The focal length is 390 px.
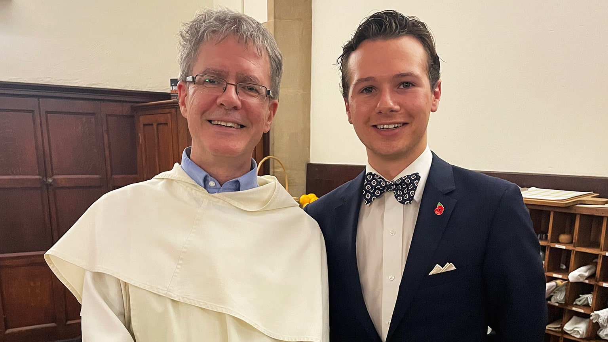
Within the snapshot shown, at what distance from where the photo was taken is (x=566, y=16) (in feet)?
7.80

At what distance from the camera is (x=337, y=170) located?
4.12 m

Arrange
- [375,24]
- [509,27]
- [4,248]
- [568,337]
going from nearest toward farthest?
1. [375,24]
2. [568,337]
3. [509,27]
4. [4,248]

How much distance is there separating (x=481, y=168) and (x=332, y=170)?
5.45ft

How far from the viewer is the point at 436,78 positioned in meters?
1.41

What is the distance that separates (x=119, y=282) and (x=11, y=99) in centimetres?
389

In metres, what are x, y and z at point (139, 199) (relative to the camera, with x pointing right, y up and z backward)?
(-0.56, -0.10, -1.34)

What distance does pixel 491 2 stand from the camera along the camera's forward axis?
9.12 feet

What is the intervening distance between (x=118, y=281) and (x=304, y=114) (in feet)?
11.4

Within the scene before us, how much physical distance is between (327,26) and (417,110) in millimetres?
3220

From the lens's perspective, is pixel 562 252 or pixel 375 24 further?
pixel 562 252

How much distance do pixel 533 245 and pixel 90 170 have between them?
14.7ft

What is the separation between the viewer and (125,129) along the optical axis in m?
4.61

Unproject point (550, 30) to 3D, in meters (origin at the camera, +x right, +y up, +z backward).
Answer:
(1.54, 0.88, -2.46)

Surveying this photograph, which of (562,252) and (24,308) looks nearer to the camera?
(562,252)

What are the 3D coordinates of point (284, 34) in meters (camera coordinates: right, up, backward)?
(-0.21, 1.51, -4.34)

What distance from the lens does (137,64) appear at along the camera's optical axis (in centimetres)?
465

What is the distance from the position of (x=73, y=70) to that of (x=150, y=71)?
0.81m

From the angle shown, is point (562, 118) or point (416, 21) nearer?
point (416, 21)

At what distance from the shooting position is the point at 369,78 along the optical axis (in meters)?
1.35

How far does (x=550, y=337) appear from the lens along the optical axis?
227 centimetres

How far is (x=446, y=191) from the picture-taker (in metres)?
1.34

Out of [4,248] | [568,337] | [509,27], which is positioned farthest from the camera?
[4,248]
